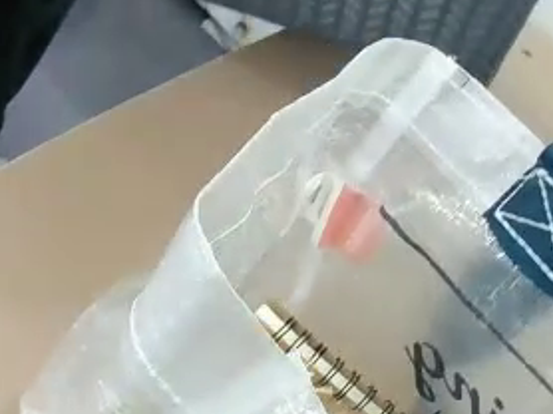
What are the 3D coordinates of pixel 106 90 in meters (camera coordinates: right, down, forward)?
(-0.425, -0.295, 1.751)

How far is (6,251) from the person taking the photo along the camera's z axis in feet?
1.285

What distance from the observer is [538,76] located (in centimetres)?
71.7

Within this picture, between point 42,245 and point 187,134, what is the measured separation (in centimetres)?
13.6

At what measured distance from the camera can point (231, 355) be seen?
156 millimetres

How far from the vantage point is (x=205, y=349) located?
0.157m

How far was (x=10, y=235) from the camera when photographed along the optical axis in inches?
15.71

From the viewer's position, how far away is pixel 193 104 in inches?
20.10

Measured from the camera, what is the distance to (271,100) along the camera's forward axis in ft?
1.782

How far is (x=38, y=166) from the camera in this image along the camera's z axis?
1.424 feet

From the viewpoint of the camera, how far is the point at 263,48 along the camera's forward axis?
57.3cm

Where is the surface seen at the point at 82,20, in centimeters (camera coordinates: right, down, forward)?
(-52.4, -50.7, 185.6)

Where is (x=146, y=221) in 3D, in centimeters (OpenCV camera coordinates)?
(-8.1, 0.8, 44.0)
